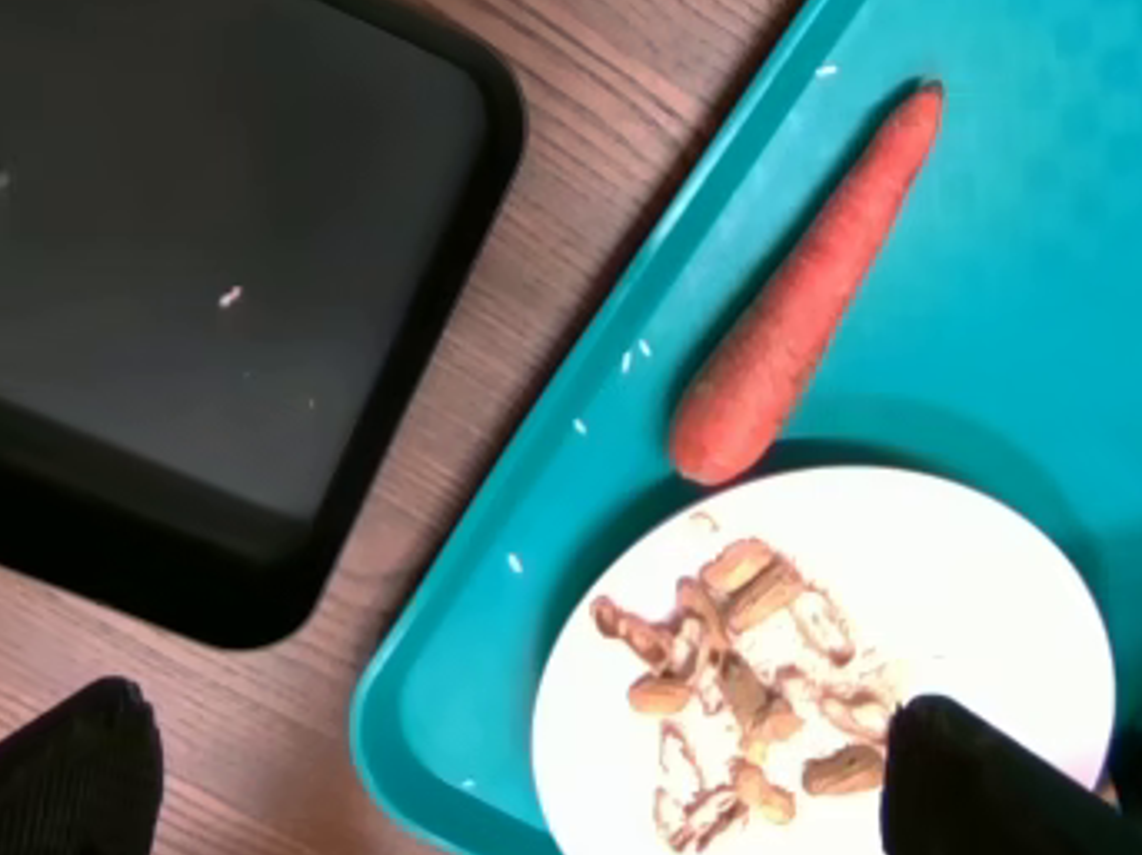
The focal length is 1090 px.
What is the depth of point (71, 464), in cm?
33.4
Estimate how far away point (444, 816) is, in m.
0.362
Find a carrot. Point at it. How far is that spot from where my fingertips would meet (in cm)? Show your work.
Where the fingertips would meet: pixel (515, 738), depth ≈ 9.5 cm
Carrot: pixel (740, 397), depth ≈ 30.9 cm
Forward = object depth - fingertip depth = 30.9 - 9.5 = 21.4 cm
Right of the fingertips ≈ 6.2 cm
Down from the fingertips ≈ -2.2 cm
Total distance = sqrt(forward^2 + right^2 + down^2) = sqrt(21.4^2 + 6.2^2 + (-2.2)^2) = 22.4 cm
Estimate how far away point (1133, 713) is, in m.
0.369
